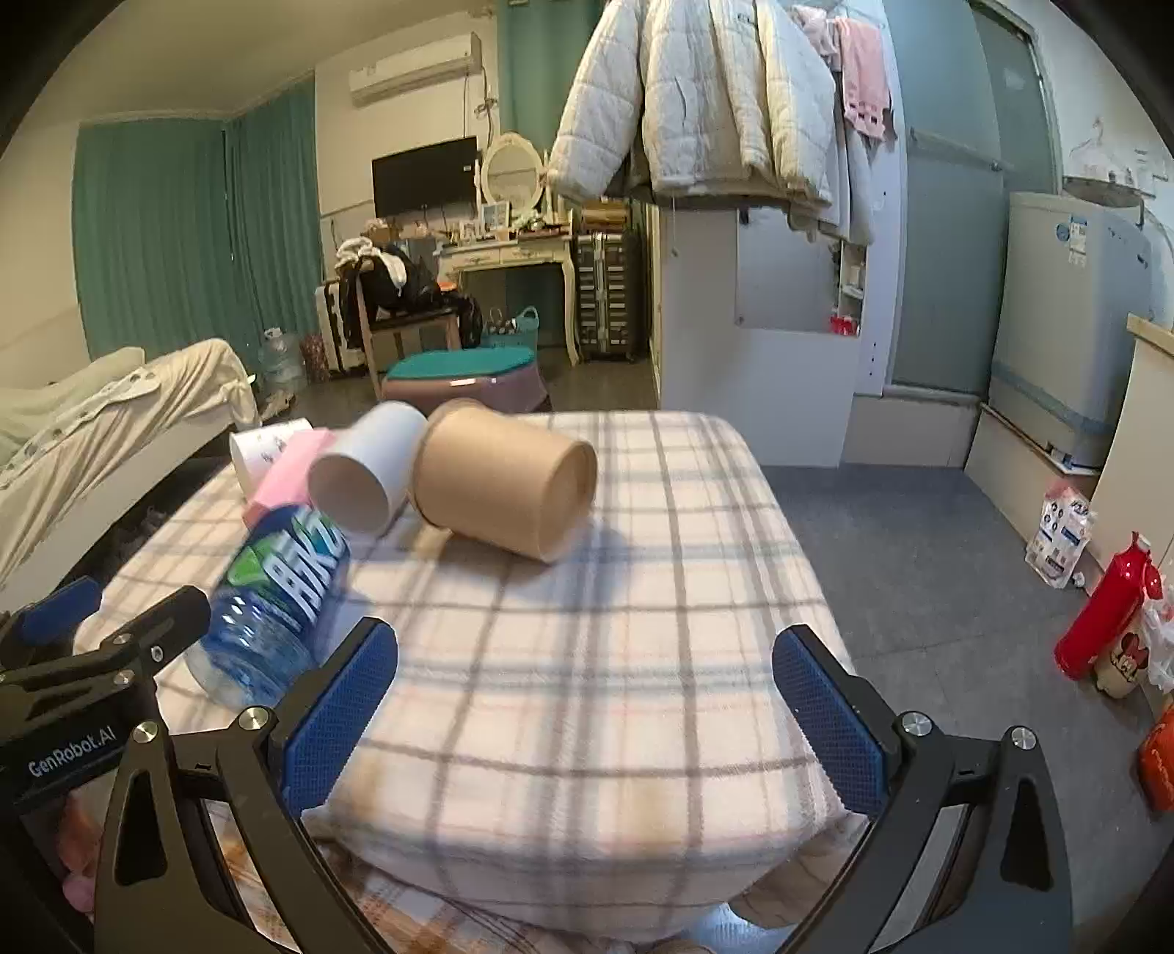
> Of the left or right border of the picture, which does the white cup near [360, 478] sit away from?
Right.
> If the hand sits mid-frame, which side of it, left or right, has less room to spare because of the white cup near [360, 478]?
Left.
